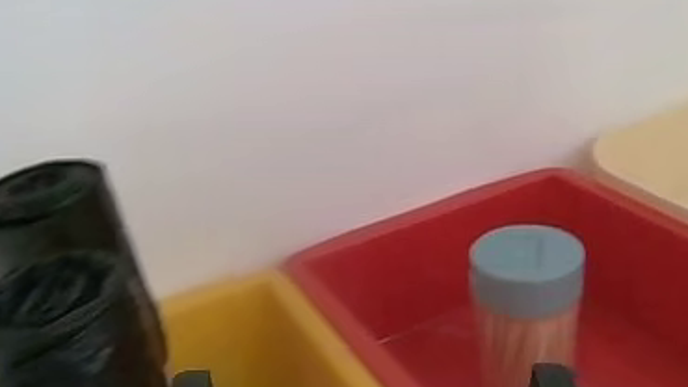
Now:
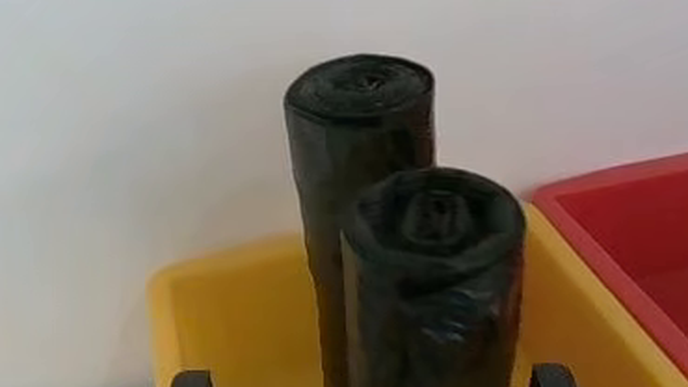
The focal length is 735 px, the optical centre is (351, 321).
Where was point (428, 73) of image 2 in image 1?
[99, 167]
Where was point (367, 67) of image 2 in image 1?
[42, 172]
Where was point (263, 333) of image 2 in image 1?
out of view
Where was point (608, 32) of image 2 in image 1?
[311, 111]
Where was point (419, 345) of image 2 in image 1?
out of view
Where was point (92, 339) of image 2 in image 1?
out of view
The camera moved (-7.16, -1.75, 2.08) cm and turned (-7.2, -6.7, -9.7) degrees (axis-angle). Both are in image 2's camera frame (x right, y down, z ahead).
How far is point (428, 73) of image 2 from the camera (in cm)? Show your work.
In image 1: (99, 167)
Lens distortion: small
Corrected for the turn = (99, 167) rotated by (7.2, 6.7, 9.7) degrees = (221, 40)
Shift in x = 221 - 428 = -207 px
Pixels from centre = 221 - 351 = -130 px
Depth = (focal length · move right - pixels from centre · move ahead) / shift = (735 · (-7.16) - (-130) · 2.08) / (-207) = (-5262.6 - (-270.4)) / (-207) = -4992.2 / (-207) = 24.1 cm
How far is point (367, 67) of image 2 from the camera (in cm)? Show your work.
In image 1: (42, 172)
Lens distortion: small
Corrected for the turn = (42, 172) rotated by (7.2, 6.7, 9.7) degrees = (166, 38)
Shift in x = 166 - 367 = -201 px
Pixels from centre = 166 - 351 = -185 px
Depth = (focal length · move right - pixels from centre · move ahead) / shift = (735 · (-7.16) - (-185) · 2.08) / (-201) = (-5262.6 - (-384.8)) / (-201) = -4877.8 / (-201) = 24.3 cm
